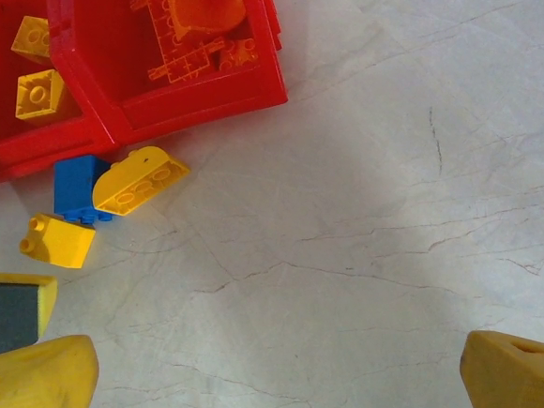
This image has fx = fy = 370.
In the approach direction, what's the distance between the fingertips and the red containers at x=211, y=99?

Roughly 173 mm ahead of the tips.

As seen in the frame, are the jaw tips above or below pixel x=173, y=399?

In the frame, the jaw tips are above pixel x=173, y=399.

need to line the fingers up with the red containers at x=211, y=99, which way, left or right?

The red containers at x=211, y=99? left.

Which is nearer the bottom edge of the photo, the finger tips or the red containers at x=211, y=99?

The finger tips are closer to the bottom edge than the red containers at x=211, y=99.

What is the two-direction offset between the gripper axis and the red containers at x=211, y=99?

Move 41 mm left and 35 mm up.

